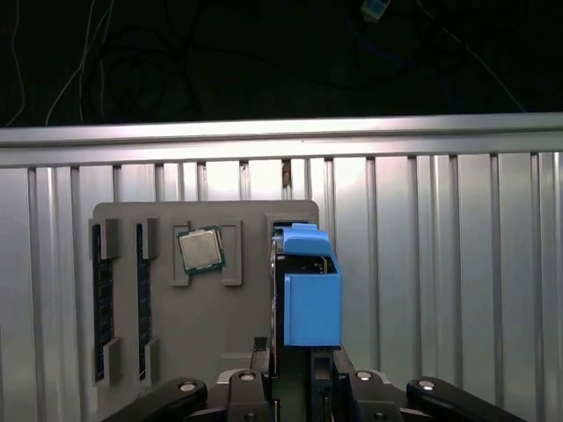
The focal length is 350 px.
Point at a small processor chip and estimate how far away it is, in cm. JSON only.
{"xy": [200, 245], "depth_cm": 30.7}
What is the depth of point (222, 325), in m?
0.32
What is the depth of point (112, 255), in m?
0.30
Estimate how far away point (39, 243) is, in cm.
32.4
